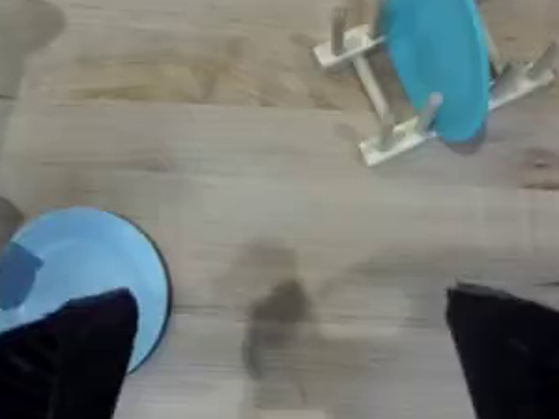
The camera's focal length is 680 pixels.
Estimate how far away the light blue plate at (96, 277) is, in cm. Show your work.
True span ≈ 11.3 cm
Edges: (0, 256), (169, 306)
Span in the image = √((169 - 0)² + (306 - 256)²) = 176 px
Distance = focal length × true span / span in the image = 680 × 11.3 / 176 = 43.7 cm
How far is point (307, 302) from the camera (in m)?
0.432
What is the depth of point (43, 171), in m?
0.446
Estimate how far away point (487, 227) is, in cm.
43.0
